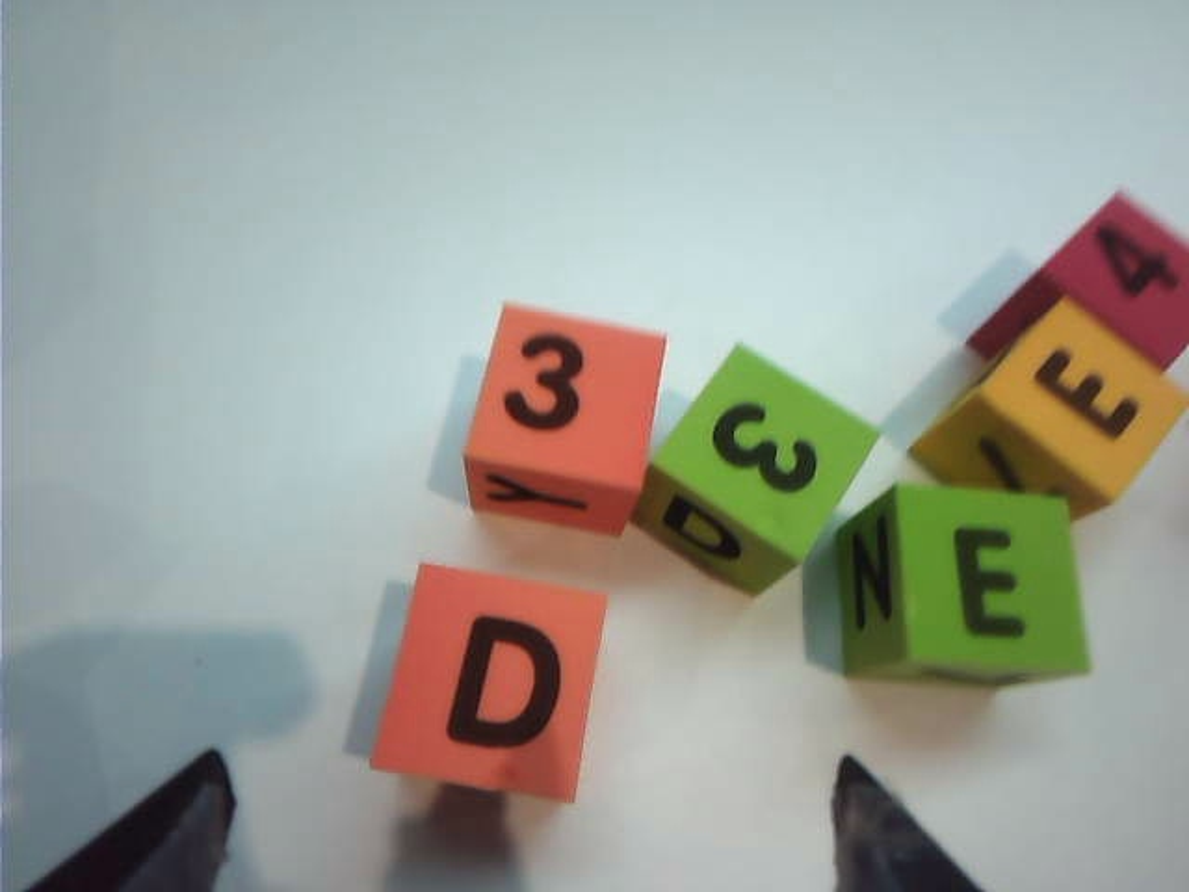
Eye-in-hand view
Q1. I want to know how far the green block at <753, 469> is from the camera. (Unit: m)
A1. I'd estimate 0.238 m.

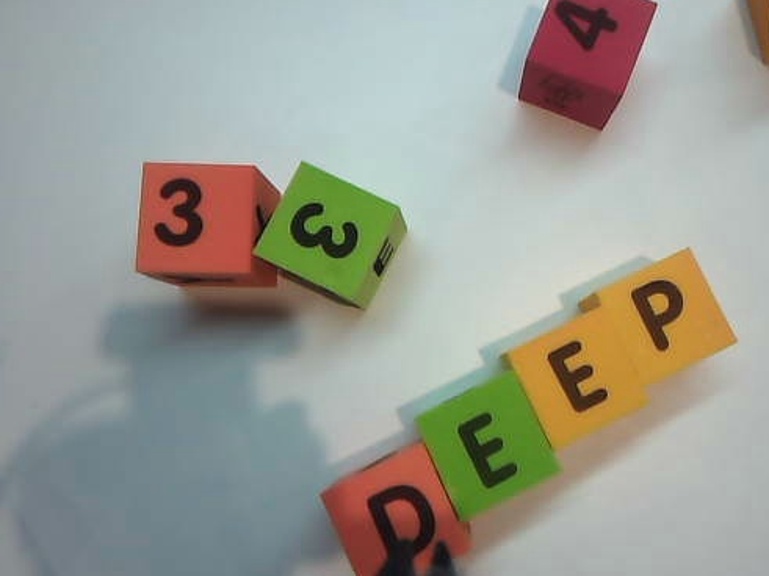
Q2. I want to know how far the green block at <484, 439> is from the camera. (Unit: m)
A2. I'd estimate 0.320 m.

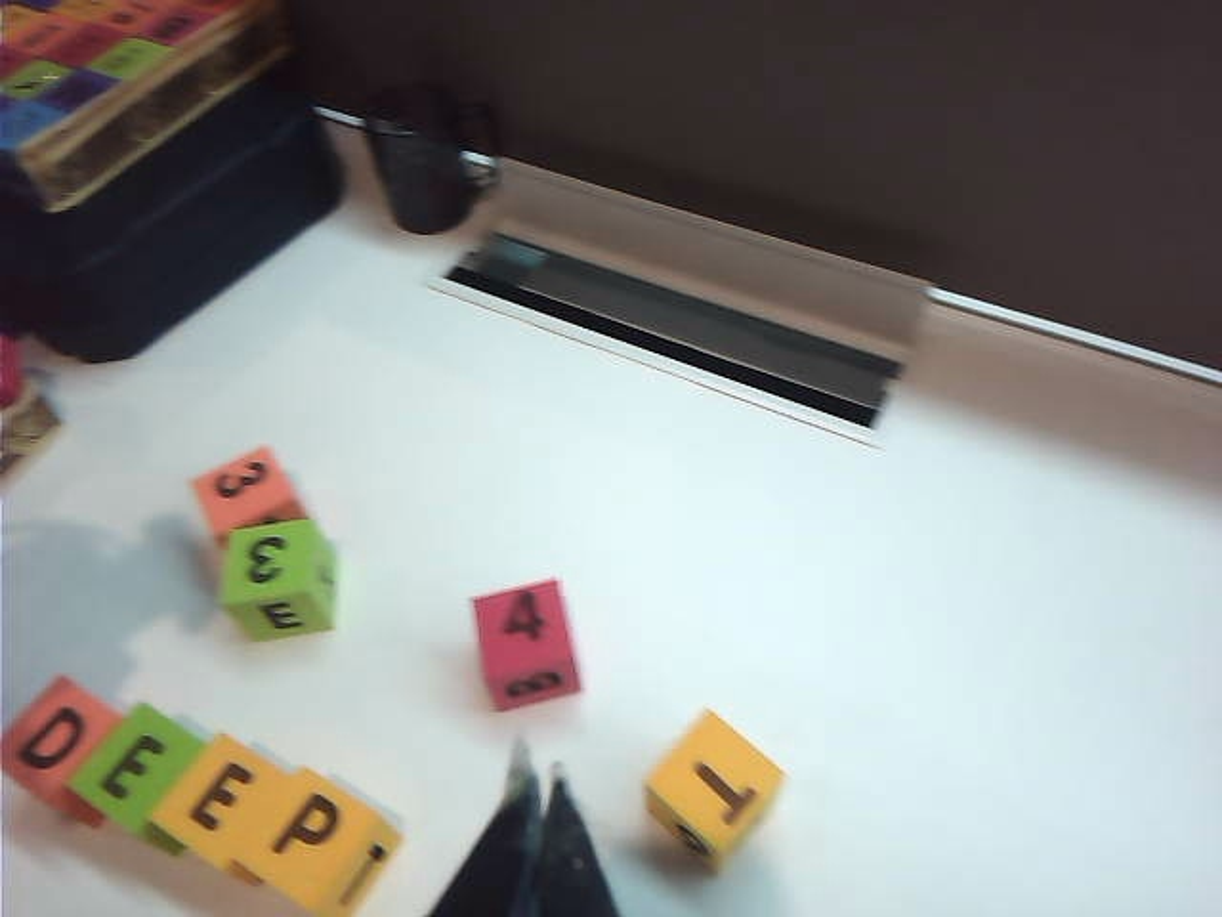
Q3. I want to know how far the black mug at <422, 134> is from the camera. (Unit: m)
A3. I'd estimate 0.695 m.

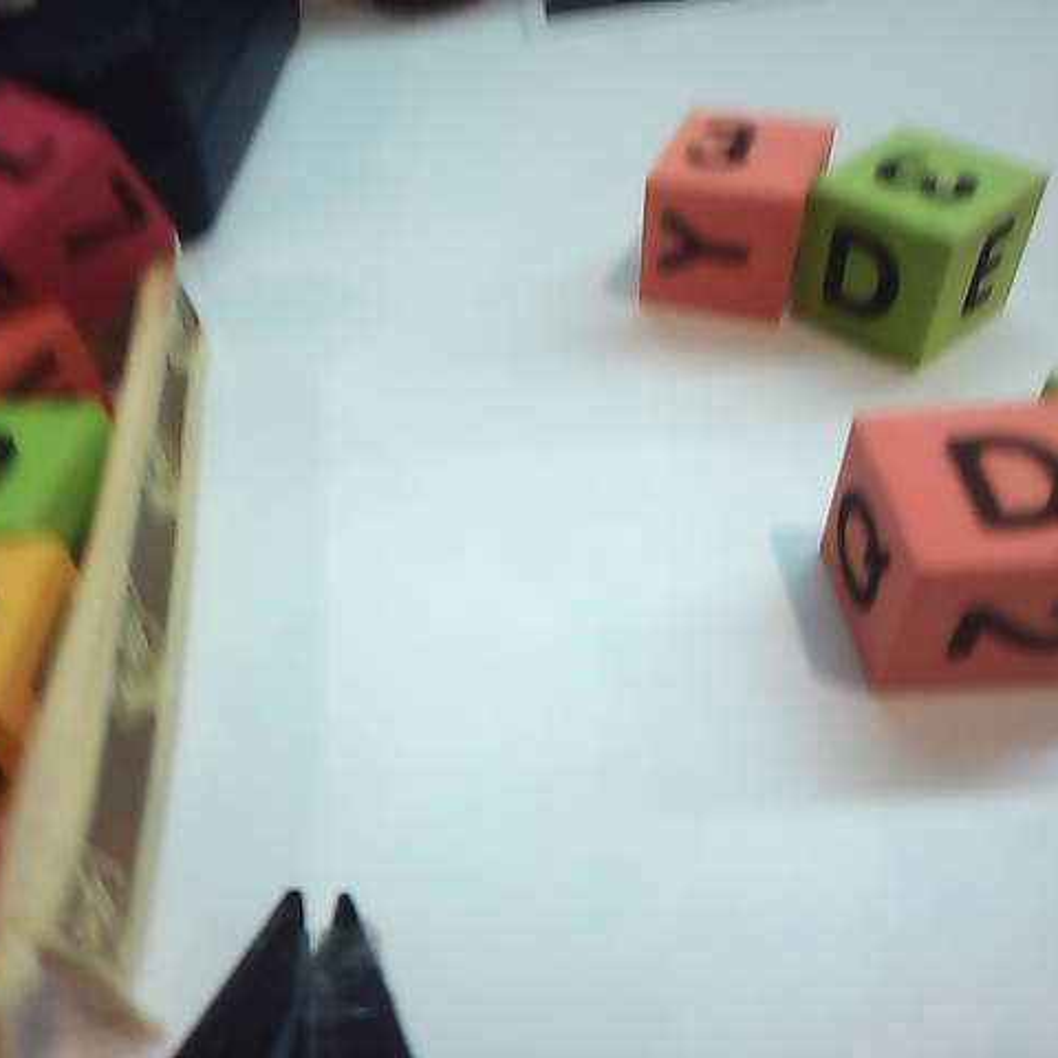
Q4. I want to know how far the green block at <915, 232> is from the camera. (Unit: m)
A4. I'd estimate 0.299 m.

